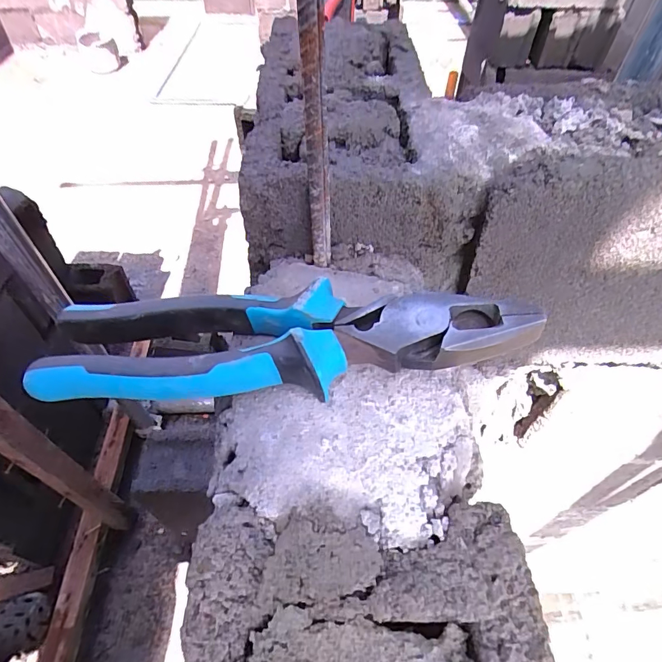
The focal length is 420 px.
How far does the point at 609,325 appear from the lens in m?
0.334

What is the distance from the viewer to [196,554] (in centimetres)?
15.2

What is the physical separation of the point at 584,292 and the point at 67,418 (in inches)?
53.40

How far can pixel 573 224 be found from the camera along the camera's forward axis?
0.258 m

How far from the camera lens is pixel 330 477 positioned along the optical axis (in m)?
0.168

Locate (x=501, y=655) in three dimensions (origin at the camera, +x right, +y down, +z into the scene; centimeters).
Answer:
(5.4, 10.4, 13.6)

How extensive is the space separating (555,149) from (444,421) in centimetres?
17.9

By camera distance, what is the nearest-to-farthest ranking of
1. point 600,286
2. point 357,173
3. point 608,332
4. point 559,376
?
point 357,173 < point 600,286 < point 608,332 < point 559,376

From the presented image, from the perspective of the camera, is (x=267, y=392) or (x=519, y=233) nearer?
(x=267, y=392)

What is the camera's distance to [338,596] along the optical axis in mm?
143

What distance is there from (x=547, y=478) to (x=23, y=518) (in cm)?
104.8

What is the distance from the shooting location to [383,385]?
0.648ft

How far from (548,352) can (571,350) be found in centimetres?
1.9

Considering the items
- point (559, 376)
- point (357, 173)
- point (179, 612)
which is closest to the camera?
point (357, 173)

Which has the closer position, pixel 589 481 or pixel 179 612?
pixel 589 481

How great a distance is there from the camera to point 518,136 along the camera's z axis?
0.255 m

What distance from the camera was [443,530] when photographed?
0.163m

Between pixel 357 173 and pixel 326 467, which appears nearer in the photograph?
pixel 326 467

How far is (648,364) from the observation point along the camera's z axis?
1.252ft

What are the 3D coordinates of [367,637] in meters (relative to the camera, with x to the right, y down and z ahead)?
(0.012, 0.099, 0.137)

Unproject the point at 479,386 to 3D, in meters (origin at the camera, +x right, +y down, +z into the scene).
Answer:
(0.160, 0.059, 0.456)

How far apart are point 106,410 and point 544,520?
114.8 centimetres

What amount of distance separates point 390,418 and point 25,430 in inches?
28.38
